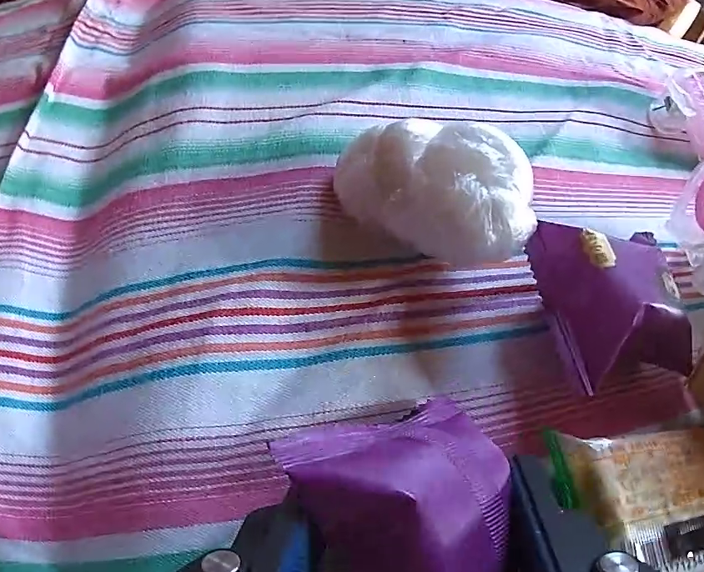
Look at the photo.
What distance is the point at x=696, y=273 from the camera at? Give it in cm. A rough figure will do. 18 cm, roughly.
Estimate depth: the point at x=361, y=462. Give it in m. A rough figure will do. I'd say 0.09 m.
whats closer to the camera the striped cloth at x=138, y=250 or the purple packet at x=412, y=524 The purple packet is nearer the lens.
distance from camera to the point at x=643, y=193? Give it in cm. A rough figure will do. I'd say 20 cm.
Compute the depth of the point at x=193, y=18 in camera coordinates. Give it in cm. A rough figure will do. Roughly 23 cm.
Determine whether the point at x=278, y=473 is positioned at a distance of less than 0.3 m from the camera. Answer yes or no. yes
